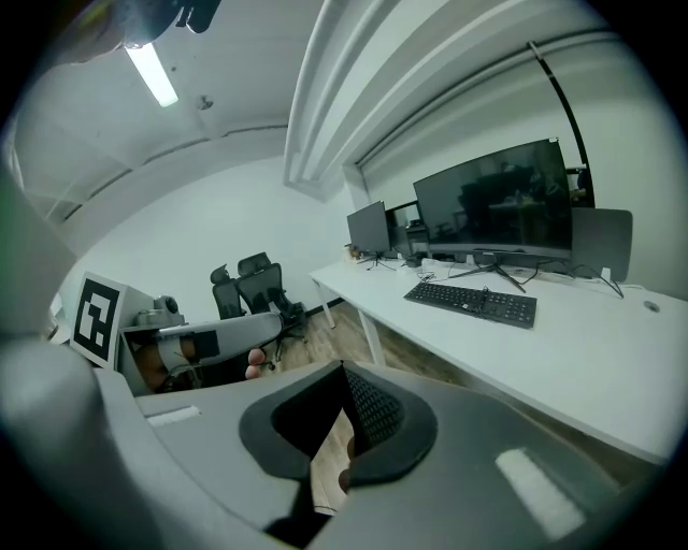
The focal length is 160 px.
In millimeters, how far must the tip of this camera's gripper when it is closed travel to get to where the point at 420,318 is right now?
477

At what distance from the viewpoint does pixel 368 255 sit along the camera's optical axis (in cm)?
166.4

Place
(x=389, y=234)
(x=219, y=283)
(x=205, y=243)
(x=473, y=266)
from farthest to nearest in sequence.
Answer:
(x=205, y=243), (x=219, y=283), (x=389, y=234), (x=473, y=266)

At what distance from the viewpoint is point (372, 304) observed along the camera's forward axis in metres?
0.704

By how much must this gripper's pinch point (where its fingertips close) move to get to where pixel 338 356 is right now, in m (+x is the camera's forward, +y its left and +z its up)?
(1.450, 0.056, -0.738)

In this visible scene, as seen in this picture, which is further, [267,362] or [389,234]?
[267,362]

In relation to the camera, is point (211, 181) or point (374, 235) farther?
point (211, 181)

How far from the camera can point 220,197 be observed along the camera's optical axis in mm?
1799

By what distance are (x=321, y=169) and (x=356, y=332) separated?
84.79 inches

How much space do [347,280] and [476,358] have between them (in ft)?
3.014

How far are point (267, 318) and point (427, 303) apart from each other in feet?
1.842

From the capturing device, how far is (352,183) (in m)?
1.648

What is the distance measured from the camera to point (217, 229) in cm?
184.2

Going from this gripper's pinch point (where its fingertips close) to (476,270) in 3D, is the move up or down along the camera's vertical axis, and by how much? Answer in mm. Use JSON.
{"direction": "up", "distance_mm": 91}

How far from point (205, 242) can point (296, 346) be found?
1.879 meters

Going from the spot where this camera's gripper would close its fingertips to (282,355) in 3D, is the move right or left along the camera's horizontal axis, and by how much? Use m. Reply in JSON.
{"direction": "left", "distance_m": 0.765}

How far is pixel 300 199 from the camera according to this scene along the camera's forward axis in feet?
7.260

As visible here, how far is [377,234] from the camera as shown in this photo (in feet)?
4.046

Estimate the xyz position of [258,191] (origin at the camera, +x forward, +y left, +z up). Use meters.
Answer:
(1.984, 1.218, 1.238)

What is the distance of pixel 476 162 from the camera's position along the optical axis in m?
0.408

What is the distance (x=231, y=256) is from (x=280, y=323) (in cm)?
237.8

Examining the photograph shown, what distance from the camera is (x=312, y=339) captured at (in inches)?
77.53

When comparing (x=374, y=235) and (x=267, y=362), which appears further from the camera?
(x=267, y=362)

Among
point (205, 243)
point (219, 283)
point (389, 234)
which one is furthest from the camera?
point (205, 243)

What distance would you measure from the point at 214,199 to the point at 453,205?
2685mm

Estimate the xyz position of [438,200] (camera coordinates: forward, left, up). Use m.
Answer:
(0.631, -0.424, 0.355)

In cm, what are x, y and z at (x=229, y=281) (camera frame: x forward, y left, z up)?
(147.1, 118.6, -3.4)
